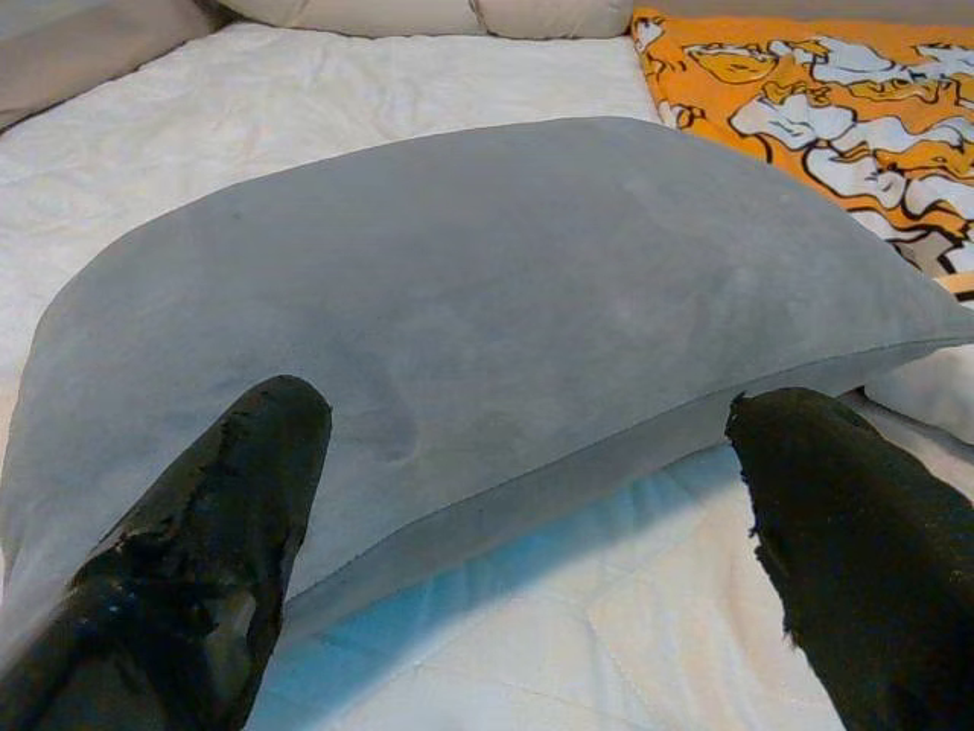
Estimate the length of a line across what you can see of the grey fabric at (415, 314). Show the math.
Real size ≈ 18.4 cm
Edge pixels: (346, 157), (512, 535)
Size in pixels = √((512 − 346)² + (535 − 157)²) = 413 px
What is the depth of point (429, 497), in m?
0.205
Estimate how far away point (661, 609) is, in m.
0.275
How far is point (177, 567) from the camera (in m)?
0.060
